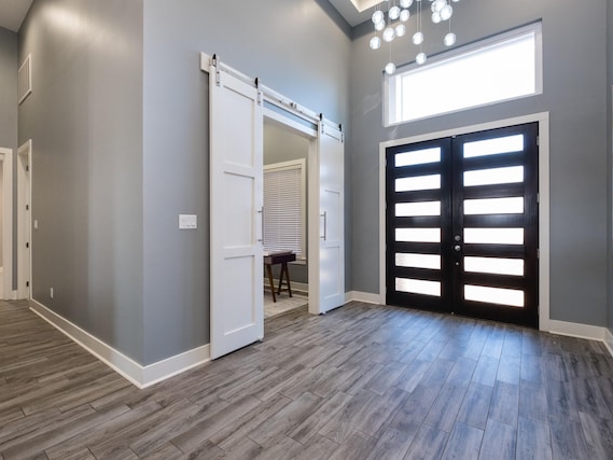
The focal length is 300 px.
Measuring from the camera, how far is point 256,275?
3099mm

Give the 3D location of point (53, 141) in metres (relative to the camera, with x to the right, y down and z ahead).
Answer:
(-3.13, -1.09, 3.54)

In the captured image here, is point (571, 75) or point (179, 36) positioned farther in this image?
point (571, 75)

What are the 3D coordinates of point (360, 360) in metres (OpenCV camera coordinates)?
(0.48, 1.19, 2.74)

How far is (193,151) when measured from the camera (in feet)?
8.37

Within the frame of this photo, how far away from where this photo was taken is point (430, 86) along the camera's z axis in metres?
4.46

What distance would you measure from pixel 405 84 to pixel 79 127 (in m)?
4.39

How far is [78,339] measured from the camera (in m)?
3.03

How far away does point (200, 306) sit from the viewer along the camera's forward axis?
2.62m

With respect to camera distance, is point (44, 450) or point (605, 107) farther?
point (605, 107)

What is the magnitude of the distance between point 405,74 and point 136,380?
5131mm

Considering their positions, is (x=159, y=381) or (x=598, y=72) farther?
(x=598, y=72)

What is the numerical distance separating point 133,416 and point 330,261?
3024mm

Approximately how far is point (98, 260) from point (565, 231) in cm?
490

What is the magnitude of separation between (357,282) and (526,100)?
3.26 meters

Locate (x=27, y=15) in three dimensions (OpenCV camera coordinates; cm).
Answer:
(-427, -328, 436)

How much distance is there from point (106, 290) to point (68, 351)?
824 millimetres

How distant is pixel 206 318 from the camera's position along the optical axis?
8.74 ft

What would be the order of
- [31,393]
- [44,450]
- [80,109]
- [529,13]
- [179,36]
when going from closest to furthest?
1. [44,450]
2. [31,393]
3. [179,36]
4. [80,109]
5. [529,13]

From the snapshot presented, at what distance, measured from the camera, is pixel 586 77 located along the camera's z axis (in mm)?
3354

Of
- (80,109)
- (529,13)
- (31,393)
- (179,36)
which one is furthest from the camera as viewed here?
(529,13)

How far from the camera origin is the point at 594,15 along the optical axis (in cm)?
332

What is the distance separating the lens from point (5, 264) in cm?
471
